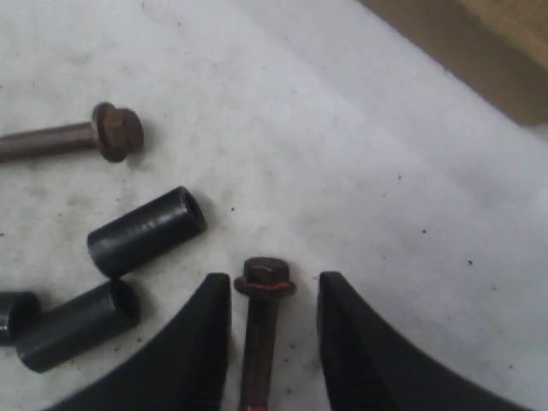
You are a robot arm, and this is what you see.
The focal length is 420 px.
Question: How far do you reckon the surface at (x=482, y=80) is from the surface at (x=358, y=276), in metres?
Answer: 0.076 metres

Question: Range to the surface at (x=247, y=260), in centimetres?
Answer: 13.8 centimetres

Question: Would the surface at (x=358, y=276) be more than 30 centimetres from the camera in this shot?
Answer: no

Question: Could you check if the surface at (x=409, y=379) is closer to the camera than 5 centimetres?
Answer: no

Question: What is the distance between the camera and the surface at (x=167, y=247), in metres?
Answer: 0.136 metres

